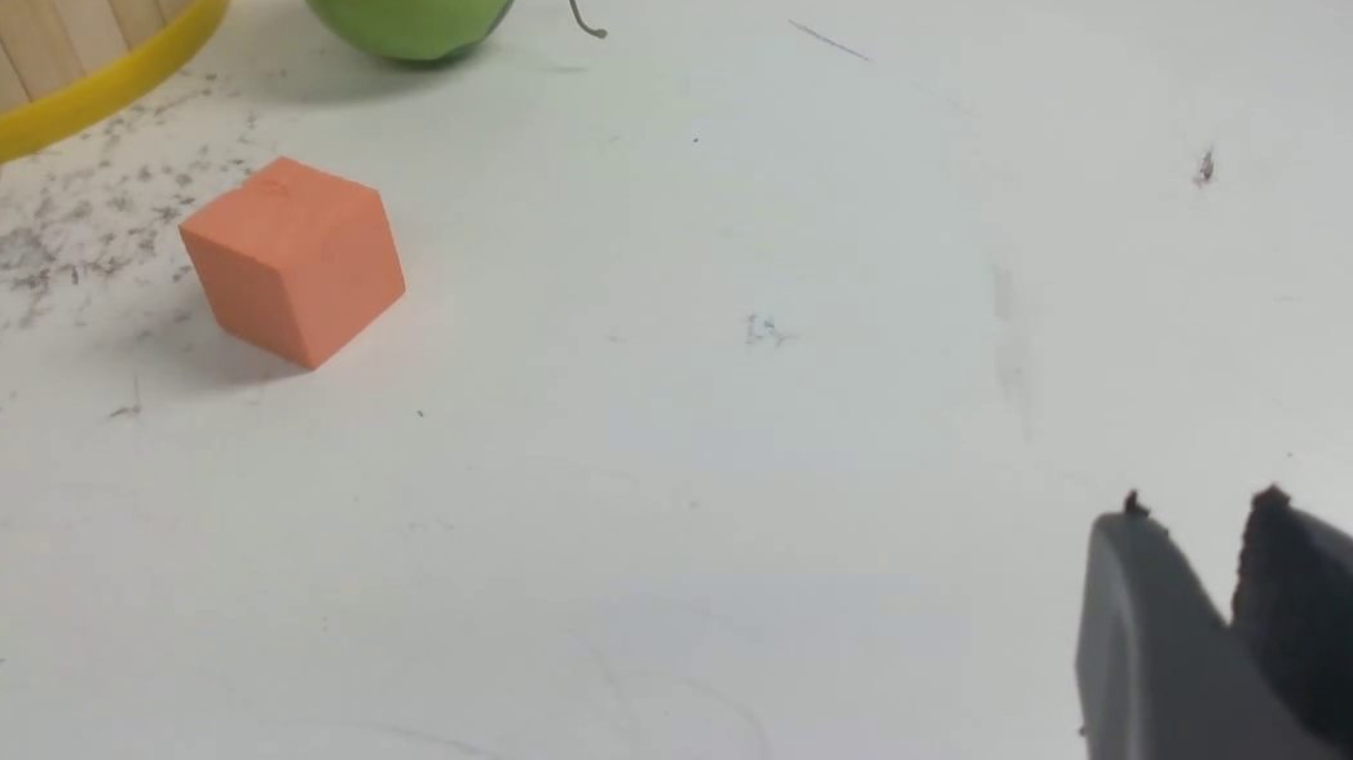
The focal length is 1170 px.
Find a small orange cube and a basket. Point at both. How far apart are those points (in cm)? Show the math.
Small orange cube: at (290, 247), depth ≈ 28.7 cm
Basket: at (48, 14), depth ≈ 36.4 cm
Difference in the image plane ≈ 12.9 cm
Depth difference = 36.4 - 28.7 = 7.7 cm
Straight-line distance = √(difference in the image plane² + depth difference²) = √(12.9² + 7.7²) = 15.0 cm
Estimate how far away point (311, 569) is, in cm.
26.0
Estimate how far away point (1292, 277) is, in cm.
32.3
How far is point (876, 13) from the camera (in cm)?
43.4
